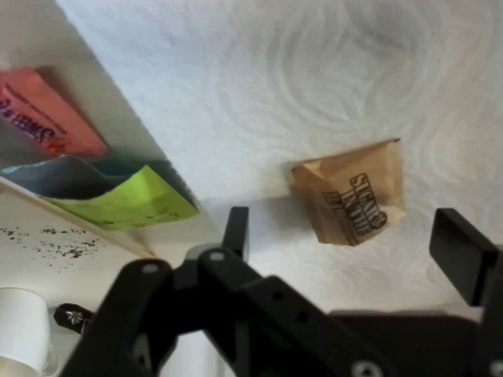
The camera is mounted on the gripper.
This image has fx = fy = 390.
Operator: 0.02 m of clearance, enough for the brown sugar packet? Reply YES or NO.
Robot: NO.
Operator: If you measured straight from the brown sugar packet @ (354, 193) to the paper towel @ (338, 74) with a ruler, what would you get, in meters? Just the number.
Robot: 0.051
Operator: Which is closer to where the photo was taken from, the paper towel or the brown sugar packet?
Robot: paper towel
